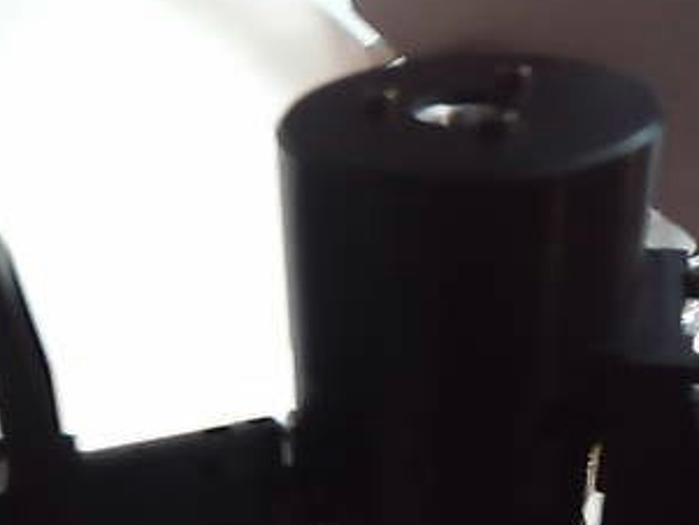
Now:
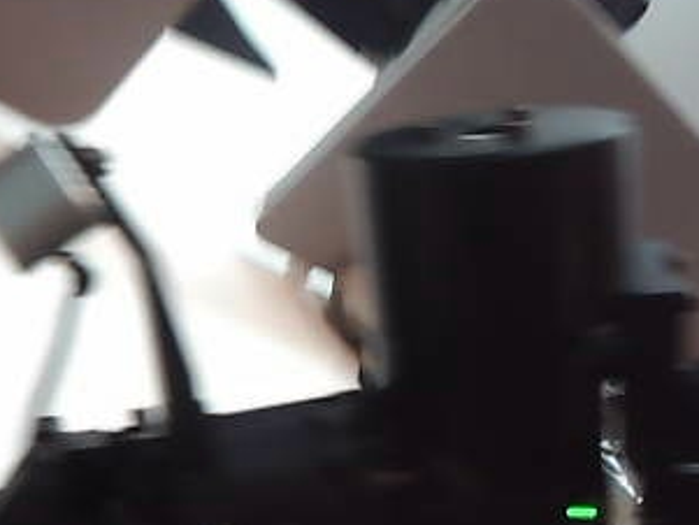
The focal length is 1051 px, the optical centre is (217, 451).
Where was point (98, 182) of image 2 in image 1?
moved
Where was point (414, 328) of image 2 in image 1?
moved
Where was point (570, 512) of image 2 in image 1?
moved
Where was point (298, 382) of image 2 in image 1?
hidden
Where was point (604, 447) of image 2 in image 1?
moved
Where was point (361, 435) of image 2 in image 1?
moved
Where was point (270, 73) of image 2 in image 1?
out of view
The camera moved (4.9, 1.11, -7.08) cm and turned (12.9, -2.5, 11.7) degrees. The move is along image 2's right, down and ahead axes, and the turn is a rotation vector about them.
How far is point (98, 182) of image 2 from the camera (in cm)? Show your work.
Same point in image 1: it moved, so can't triangulate
Depth ≈ 24.6 cm
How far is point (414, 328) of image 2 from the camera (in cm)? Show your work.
Same point in image 1: it moved, so can't triangulate
Depth ≈ 24.5 cm
